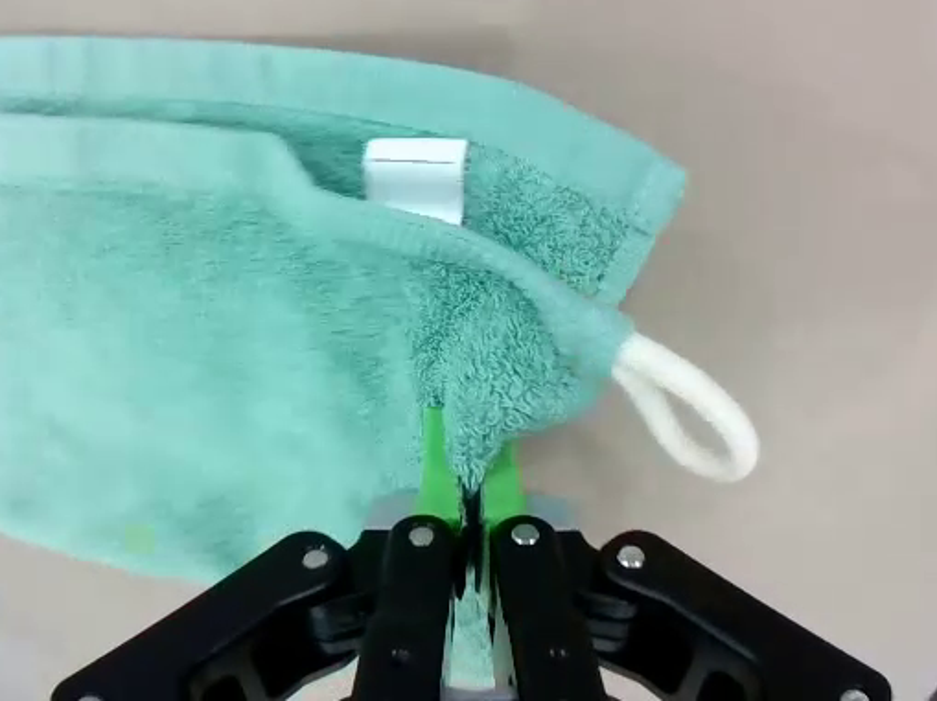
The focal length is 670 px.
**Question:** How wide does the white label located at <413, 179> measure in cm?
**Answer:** 2.4 centimetres

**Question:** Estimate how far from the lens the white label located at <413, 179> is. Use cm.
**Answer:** The camera is 15.9 centimetres from the white label located at <413, 179>.

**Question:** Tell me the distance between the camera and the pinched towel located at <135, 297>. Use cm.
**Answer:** 17.4 centimetres.

